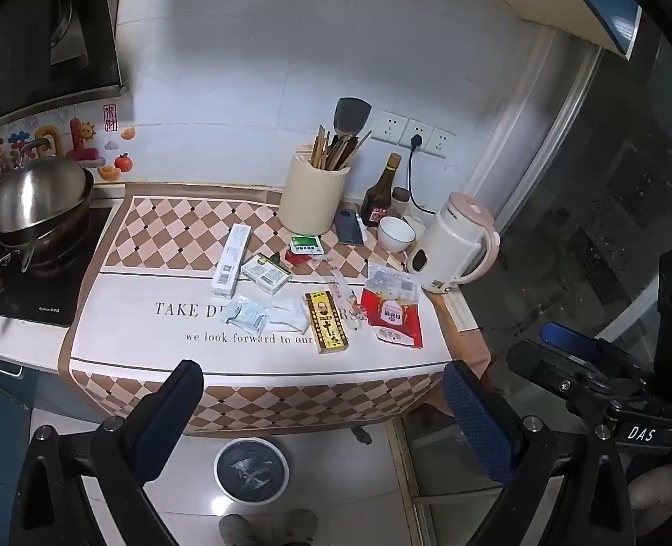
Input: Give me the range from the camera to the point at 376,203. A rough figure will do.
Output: around 0.82 m
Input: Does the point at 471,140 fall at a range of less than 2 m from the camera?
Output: yes
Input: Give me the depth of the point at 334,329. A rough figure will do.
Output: around 0.59 m
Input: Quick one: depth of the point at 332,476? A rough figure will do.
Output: around 1.02 m
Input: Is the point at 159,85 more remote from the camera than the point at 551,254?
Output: no
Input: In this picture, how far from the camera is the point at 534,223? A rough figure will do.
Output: around 0.68 m
